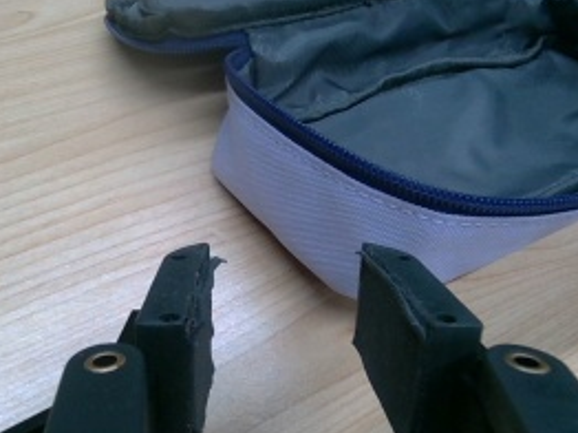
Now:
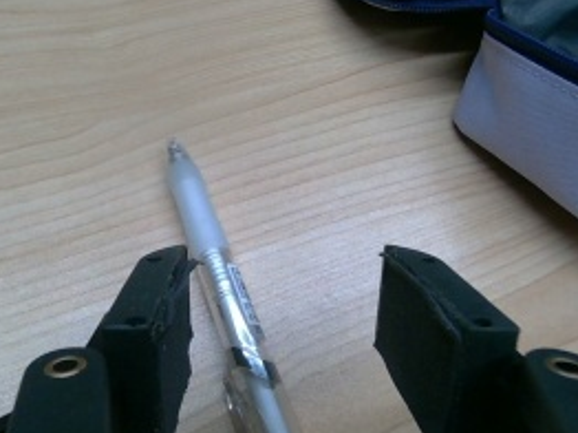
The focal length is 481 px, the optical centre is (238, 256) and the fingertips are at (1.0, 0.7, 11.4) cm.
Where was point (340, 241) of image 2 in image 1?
[61, 313]
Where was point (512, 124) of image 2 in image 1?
[244, 171]
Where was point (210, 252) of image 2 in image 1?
out of view
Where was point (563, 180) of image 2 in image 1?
[287, 227]
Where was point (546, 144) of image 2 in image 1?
[268, 192]
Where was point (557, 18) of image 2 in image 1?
[311, 55]
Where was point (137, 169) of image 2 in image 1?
out of view
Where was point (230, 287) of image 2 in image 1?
out of view
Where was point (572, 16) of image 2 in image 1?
[328, 52]
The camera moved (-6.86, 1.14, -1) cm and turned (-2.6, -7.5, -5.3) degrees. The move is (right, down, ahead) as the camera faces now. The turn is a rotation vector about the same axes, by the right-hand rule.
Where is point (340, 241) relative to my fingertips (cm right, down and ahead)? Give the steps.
Same point in image 1: (61, 313)
Lens distortion: small
With the camera's turn undone = (61, 313) rotated by (2.6, 7.5, 5.3) degrees = (127, 276)
Disparity in x = 127 - 340 = -213 px
Pixels from centre = 127 - 238 = -111 px
Depth = (focal length · move right - pixels from centre · move ahead) / disparity = (481 · (-6.86) - (-111) · (-1)) / (-213) = (-3299.66 - 111) / (-213) = -3410.66 / (-213) = 16.0 cm
Right of the camera = (x - centre x) · depth / focal length = (340 - 238) · 16.0 / 481 = 3.4 cm
Down from the camera = (y - centre y) · depth / focal length = (241 - 256) · 16.0 / 481 = -0.5 cm
From the fingertips = (right, down, depth) - fingertips = (3.4, -0.5, 16.0) - (1.0, 0.7, 11.4) = (2.4, -1.2, 4.6) cm
Between the fingers? no
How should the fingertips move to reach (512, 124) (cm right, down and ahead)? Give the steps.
Same point in image 1: (244, 171)
Lens distortion: small
With the camera's turn undone = (244, 171) rotated by (2.6, 7.5, 5.3) degrees = (317, 151)
Disparity in x = 317 - 512 = -195 px
Pixels from centre = 317 - 238 = 79 px
Depth = (focal length · move right - pixels from centre · move ahead) / disparity = (481 · (-6.86) - 79 · (-1)) / (-195) = (-3299.66 - (-79)) / (-195) = -3220.66 / (-195) = 16.5 cm
Right of the camera = (x - centre x) · depth / focal length = (512 - 238) · 16.5 / 481 = 9.4 cm
Down from the camera = (y - centre y) · depth / focal length = (124 - 256) · 16.5 / 481 = -4.5 cm
From the fingertips = (right, down, depth) - fingertips = (9.4, -4.5, 16.5) - (1.0, 0.7, 11.4) = (8.4, -5.2, 5.1) cm
Between the fingers? no
